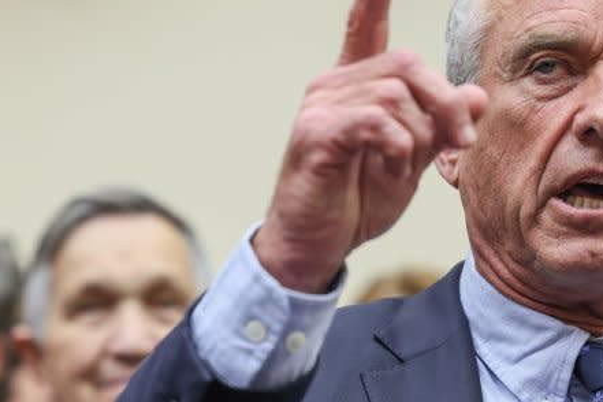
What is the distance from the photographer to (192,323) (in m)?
1.89

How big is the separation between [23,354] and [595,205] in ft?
6.62

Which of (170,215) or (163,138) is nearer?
(170,215)

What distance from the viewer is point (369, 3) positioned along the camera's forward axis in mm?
1925

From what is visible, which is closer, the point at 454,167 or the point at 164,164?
the point at 454,167

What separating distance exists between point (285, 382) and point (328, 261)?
0.13 m

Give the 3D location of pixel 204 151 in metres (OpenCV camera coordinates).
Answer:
(-0.32, -0.16, 5.90)

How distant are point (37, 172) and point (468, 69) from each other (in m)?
3.20

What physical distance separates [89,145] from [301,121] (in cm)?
403

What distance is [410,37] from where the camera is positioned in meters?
5.94

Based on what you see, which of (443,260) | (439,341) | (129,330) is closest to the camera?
(439,341)

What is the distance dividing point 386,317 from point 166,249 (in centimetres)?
158

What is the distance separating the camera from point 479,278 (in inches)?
103

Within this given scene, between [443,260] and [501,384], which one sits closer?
[501,384]

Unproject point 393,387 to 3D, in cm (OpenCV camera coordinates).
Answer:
(12, 25, 242)

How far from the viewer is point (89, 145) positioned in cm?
581

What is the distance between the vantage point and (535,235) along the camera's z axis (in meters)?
2.53

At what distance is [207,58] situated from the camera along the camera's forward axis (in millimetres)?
5957

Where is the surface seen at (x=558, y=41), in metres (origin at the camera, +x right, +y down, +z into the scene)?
(0.37, -0.23, 2.58)

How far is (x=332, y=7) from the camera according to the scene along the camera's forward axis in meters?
6.05

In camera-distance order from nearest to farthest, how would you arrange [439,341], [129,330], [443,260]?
1. [439,341]
2. [129,330]
3. [443,260]

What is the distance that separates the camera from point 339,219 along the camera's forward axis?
1.86 m

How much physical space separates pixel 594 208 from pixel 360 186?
71 centimetres
